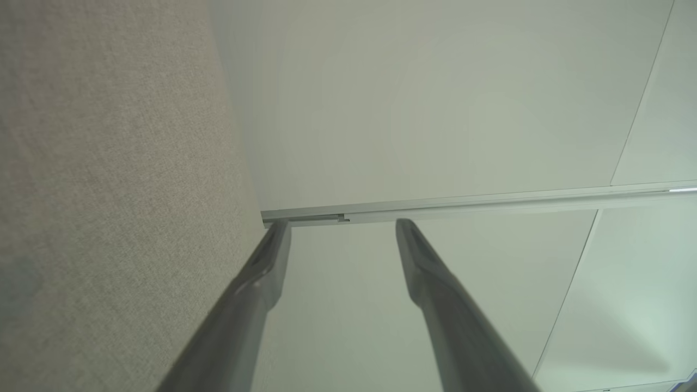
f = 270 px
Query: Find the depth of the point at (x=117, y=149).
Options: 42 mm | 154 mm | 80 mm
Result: 154 mm
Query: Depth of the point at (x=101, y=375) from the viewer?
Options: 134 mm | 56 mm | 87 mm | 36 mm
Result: 134 mm
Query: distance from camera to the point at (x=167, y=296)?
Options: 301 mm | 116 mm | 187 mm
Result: 187 mm
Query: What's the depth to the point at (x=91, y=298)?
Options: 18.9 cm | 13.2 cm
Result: 13.2 cm
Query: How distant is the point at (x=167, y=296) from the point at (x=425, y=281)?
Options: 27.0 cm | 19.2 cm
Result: 19.2 cm
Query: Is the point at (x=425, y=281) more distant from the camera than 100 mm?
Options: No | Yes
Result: No
